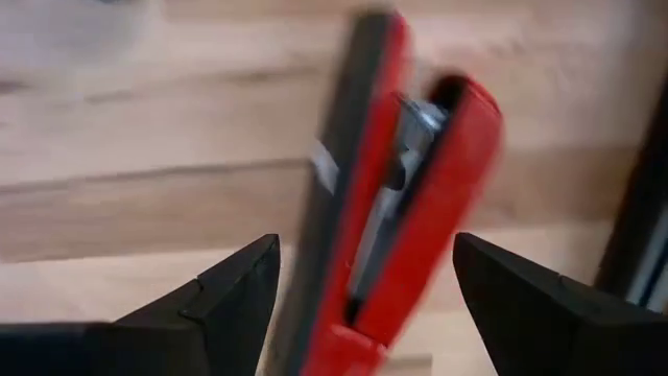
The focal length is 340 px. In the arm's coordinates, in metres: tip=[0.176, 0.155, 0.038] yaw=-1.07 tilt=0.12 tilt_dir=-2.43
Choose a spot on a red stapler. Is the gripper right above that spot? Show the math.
Red stapler: at (392, 189)
Spot straight below the gripper: (369, 227)
Error right in the picture ≈ 0.007 m
Error up in the picture ≈ 0.013 m
Picture right, in the arm's axes = (cos(yaw), sin(yaw)) = (cos(-1.07), sin(-1.07)) = (0.480, -0.877)
Picture up, in the arm's axes = (-sin(yaw), cos(yaw)) = (0.877, 0.480)
Move = error right * picture right + error up * picture up = 0.007 * (0.480, -0.877) + 0.013 * (0.877, 0.480) = (0.015, 0.000) m
Target = tip + move = (0.176, 0.155) + (0.015, 0.000) = (0.191, 0.155) m
Length of the move = sqrt(0.015^2 + 0.000^2) = 0.015 m
Lined up (within 0.02 m)? 0.015 < 0.02, so yes
